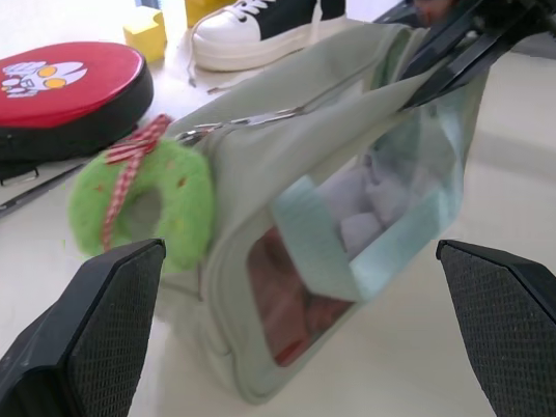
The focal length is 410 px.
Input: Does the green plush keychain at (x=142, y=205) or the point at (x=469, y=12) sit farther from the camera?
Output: the point at (x=469, y=12)
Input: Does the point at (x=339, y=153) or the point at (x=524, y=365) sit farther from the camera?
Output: the point at (x=339, y=153)
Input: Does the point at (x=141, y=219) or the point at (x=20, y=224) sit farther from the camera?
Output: the point at (x=20, y=224)
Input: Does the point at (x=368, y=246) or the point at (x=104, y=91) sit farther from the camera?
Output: the point at (x=104, y=91)
